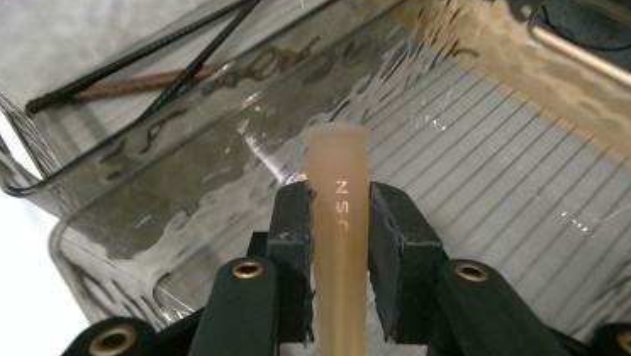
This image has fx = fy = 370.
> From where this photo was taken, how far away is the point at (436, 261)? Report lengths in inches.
2.7
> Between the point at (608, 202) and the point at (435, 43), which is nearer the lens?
point at (608, 202)
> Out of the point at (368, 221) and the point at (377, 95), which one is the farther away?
point at (377, 95)
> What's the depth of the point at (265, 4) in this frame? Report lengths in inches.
11.6
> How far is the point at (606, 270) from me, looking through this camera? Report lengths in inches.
7.1
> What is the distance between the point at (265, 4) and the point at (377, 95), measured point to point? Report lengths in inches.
5.4
